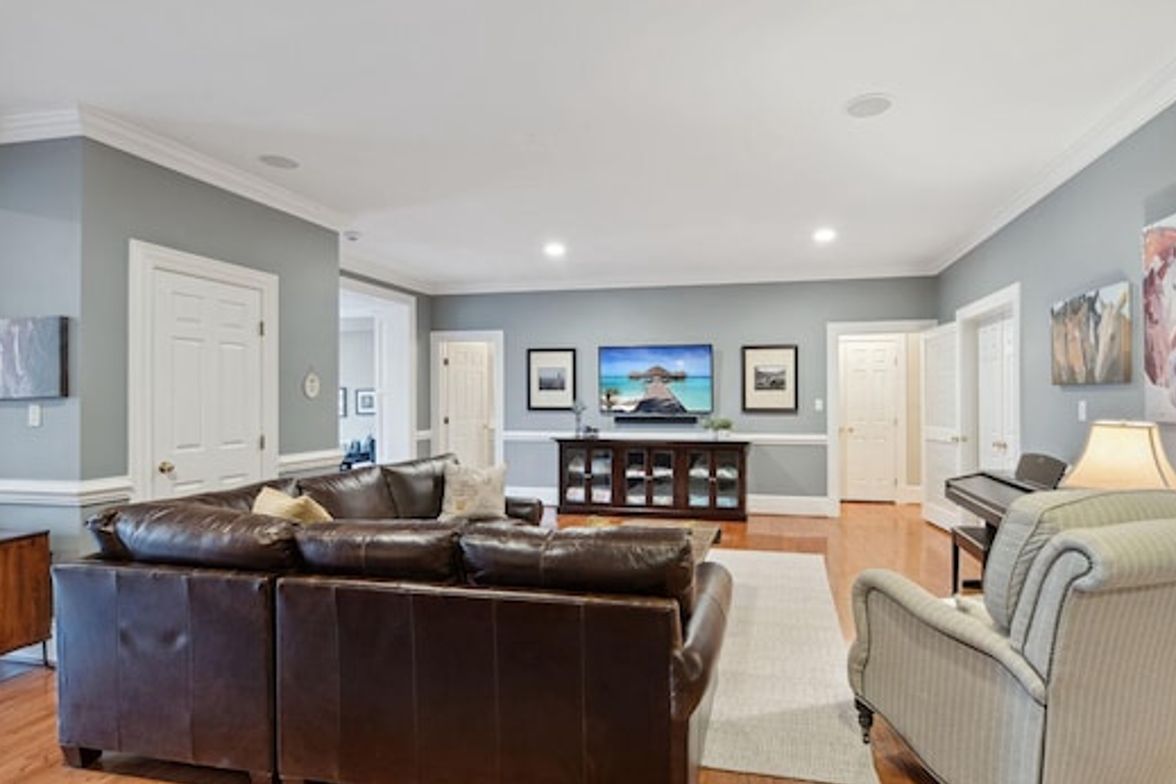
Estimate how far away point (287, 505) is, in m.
2.55
